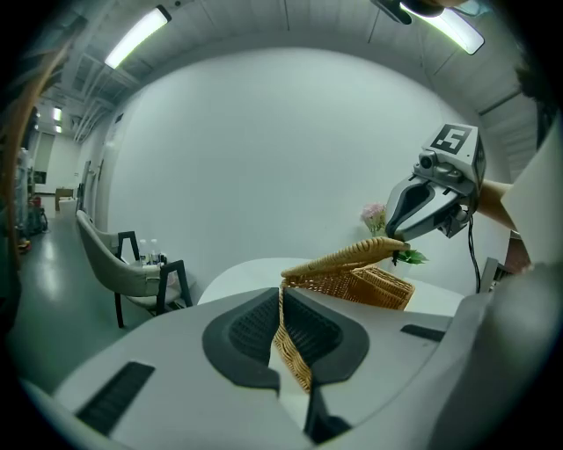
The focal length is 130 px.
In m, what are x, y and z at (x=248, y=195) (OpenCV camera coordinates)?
(-0.168, -0.141, 0.658)

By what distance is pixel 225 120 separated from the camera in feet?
2.163

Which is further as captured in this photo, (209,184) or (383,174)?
(209,184)

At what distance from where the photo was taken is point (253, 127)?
2.090 feet

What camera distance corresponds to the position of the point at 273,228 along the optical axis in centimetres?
65.0

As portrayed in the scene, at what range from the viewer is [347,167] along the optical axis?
586 mm

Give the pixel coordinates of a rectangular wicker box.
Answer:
(374,286)

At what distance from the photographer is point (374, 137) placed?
21.81 inches

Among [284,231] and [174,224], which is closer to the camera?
[284,231]

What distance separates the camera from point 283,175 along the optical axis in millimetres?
630

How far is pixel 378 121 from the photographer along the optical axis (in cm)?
54.2

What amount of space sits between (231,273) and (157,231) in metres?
0.899

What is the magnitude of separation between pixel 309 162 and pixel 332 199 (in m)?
0.217

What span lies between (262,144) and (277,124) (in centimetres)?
14.3

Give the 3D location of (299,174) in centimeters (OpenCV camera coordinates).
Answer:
(8.7, -23.7, 61.9)

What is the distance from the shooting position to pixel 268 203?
64.6 centimetres

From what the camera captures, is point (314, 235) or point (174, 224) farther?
point (174, 224)

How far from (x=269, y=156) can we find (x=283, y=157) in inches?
2.85
